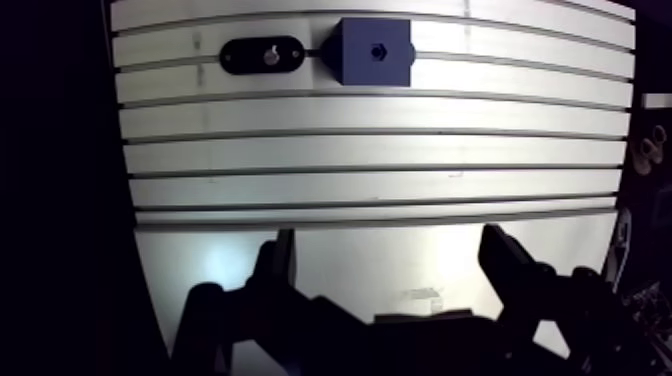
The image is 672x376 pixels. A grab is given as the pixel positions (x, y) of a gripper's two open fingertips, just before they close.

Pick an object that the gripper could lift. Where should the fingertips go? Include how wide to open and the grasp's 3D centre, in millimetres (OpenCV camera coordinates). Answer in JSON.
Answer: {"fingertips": [[262, 29], [264, 81]], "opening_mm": 66, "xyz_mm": [-71, -167, 444]}

